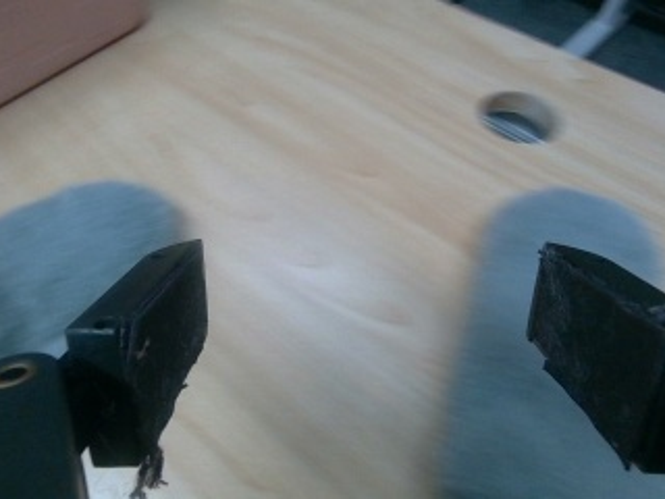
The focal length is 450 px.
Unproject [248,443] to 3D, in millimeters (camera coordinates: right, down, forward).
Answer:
(-35, 80, 184)

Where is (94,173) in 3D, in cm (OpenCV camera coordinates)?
(-14.0, -4.5, 26.2)

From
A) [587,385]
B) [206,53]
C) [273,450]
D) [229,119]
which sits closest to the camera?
[587,385]

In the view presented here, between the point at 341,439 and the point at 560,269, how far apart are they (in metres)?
0.131

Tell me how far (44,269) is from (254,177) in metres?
0.118

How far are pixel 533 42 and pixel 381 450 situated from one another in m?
0.313

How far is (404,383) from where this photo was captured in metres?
0.200

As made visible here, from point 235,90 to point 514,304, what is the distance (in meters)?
0.224

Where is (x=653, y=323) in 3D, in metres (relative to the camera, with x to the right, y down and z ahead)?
(0.047, 0.011, 0.067)

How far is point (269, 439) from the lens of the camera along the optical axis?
186 mm

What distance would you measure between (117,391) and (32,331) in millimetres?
141

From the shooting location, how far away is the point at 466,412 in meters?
0.182

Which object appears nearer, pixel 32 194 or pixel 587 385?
pixel 587 385

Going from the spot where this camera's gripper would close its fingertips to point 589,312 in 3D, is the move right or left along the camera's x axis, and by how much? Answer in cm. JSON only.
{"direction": "right", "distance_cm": 3.8}

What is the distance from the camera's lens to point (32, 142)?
0.275m

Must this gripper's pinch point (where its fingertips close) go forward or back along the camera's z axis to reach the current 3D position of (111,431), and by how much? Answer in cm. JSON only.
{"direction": "back", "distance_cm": 4.6}

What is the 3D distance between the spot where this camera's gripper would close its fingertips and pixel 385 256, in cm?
12.5

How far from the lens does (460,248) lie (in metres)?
0.239

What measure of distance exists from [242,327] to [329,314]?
42 mm

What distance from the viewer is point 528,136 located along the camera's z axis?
28.6 centimetres

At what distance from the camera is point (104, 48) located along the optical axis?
1.074 feet

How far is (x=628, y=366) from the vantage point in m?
0.071

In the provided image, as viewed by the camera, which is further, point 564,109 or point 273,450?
point 564,109

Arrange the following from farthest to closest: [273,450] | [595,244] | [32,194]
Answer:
[32,194]
[595,244]
[273,450]

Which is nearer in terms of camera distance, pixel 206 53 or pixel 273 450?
pixel 273 450

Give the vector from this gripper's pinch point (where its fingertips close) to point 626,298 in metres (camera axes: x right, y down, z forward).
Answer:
(0.041, 0.001, -0.039)

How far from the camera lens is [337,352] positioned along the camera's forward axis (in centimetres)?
20.7
